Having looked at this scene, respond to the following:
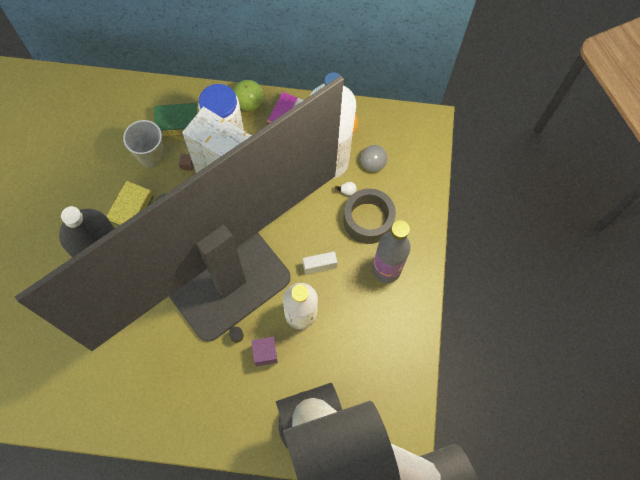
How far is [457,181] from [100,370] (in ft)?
4.390

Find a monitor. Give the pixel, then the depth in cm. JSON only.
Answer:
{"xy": [199, 236], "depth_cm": 113.6}

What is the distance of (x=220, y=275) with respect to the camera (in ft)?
4.164

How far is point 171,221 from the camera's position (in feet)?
3.358

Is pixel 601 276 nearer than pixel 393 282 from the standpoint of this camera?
No

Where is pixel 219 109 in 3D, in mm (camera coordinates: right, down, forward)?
(-196, -255, 1377)

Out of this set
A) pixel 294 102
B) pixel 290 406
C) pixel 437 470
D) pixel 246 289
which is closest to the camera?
pixel 437 470

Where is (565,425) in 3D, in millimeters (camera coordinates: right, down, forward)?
(702, 531, 2018)

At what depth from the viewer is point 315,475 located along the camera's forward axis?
705 millimetres

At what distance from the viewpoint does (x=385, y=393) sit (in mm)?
1346

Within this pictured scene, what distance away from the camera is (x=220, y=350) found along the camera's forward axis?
4.490 feet

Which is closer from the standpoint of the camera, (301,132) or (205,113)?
(301,132)

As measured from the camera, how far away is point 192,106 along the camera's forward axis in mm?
1517

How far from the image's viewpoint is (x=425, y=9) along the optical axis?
5.077 feet

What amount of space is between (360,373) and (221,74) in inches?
37.11

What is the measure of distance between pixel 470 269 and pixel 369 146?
2.751ft

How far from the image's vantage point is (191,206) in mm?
1028

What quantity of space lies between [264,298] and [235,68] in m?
0.737
